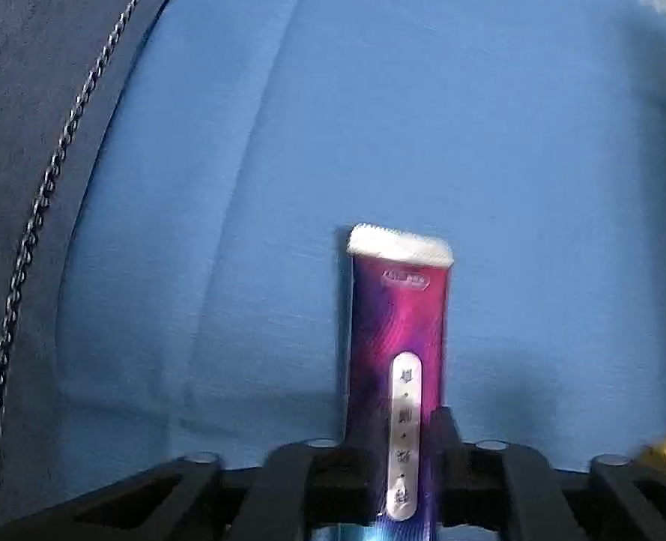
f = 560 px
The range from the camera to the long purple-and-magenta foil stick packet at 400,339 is 19.7 cm.
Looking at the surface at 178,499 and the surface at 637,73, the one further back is the surface at 637,73.
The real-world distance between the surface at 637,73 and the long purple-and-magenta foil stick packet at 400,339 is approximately 25.4 cm.
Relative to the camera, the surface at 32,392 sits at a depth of 16.2 cm.
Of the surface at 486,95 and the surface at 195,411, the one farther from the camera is the surface at 486,95.
